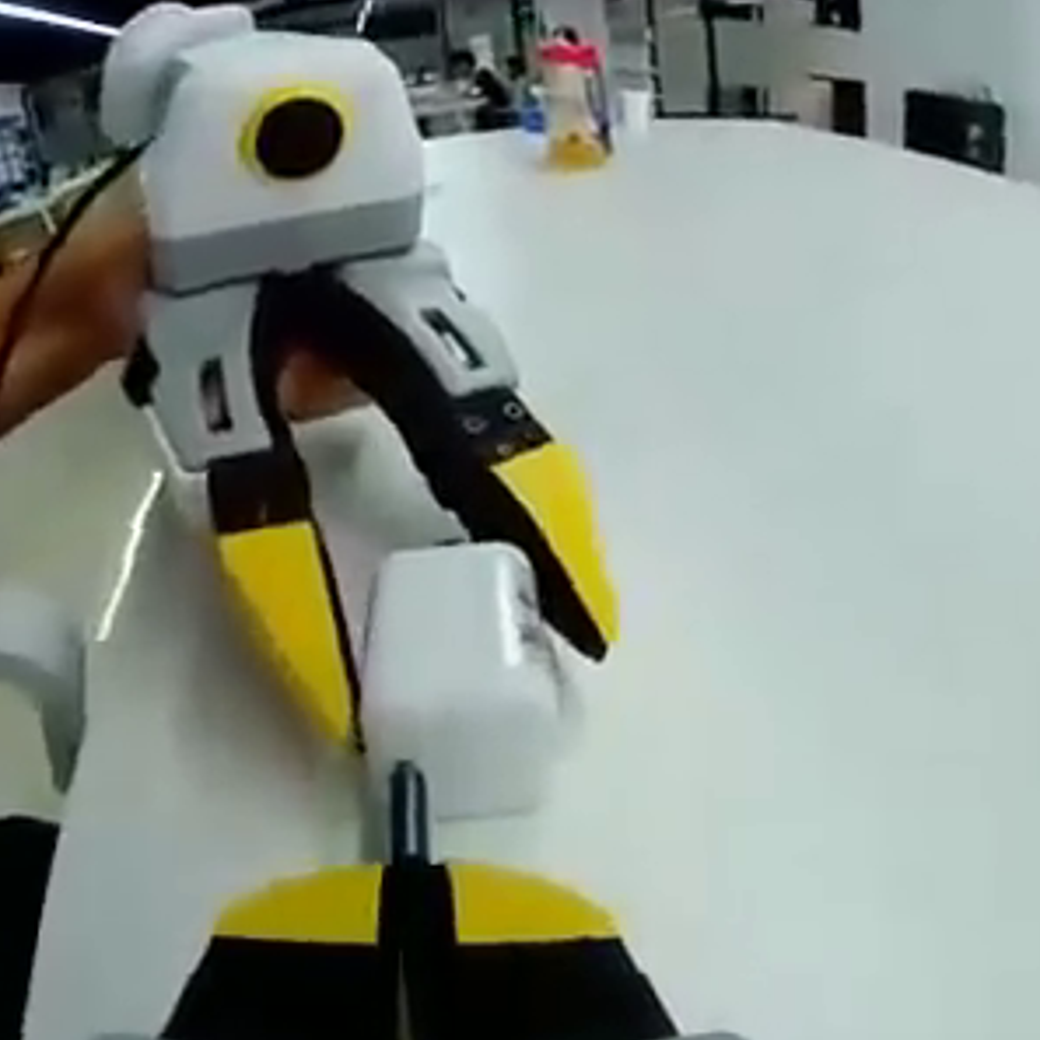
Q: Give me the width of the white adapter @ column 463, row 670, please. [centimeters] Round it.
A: 4 centimeters
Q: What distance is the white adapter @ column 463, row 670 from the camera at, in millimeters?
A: 136 millimeters
